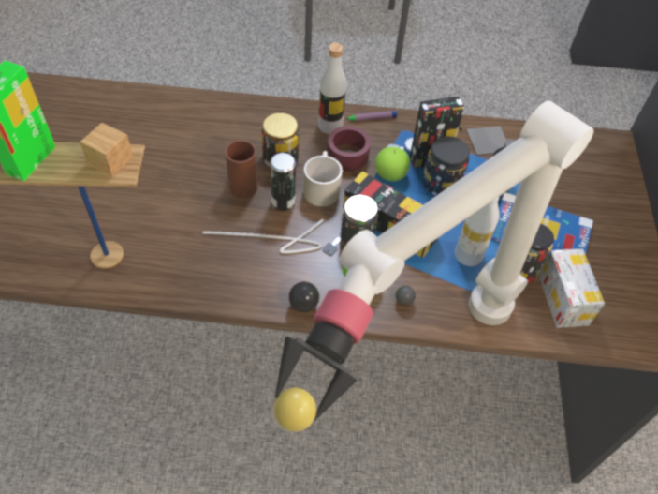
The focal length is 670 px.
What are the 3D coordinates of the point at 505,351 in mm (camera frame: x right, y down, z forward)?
(344, 204, 1308)

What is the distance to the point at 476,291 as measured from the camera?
1329 mm

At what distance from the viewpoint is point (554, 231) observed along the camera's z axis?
4.791ft

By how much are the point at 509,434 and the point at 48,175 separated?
141.1 cm

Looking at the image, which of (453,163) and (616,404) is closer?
(453,163)

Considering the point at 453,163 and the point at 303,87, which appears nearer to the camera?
the point at 453,163

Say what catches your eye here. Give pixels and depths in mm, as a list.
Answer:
- jar (280, 137): 1458 mm
- block (107, 149): 1099 mm
- ball (294, 410): 860 mm

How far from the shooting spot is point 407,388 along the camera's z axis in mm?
1968

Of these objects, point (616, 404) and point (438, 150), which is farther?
point (616, 404)

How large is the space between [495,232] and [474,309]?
21.7cm

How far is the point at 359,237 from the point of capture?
966 millimetres

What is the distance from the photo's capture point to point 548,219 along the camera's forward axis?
1478 mm

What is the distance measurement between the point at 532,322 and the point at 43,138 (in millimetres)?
972

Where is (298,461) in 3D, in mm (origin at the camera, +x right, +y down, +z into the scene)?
(-84, 584, 1825)

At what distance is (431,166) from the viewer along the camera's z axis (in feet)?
4.79

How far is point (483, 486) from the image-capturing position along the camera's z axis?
1811 mm

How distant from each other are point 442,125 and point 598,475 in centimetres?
108.3

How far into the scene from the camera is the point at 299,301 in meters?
1.28
